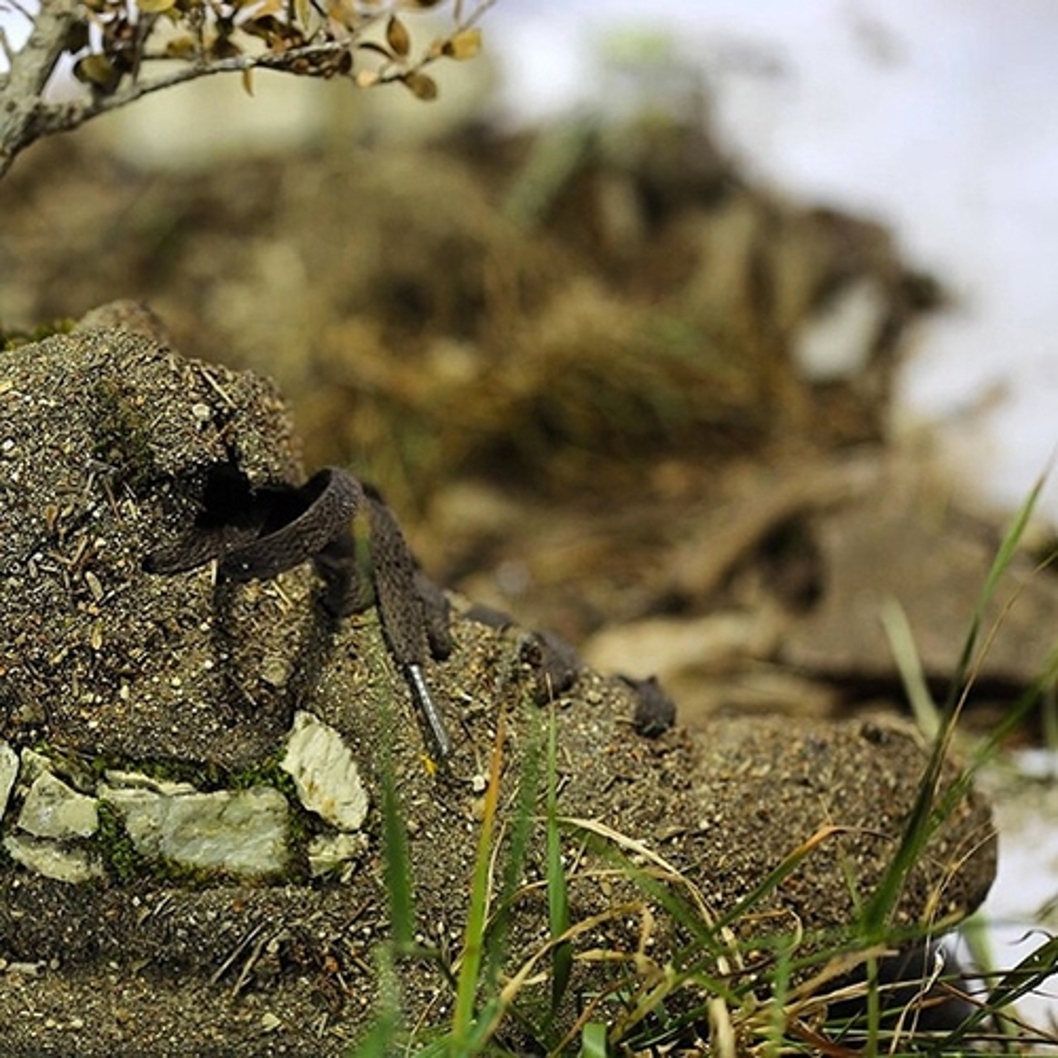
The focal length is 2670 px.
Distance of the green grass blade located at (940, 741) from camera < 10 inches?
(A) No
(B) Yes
(A)
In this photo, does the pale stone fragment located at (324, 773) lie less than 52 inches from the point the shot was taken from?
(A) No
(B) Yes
(B)
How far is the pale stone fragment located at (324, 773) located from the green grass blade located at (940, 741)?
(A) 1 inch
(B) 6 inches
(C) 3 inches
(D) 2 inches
(B)
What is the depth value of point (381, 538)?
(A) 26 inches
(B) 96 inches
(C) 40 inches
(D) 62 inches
(A)
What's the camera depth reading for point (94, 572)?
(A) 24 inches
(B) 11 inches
(A)
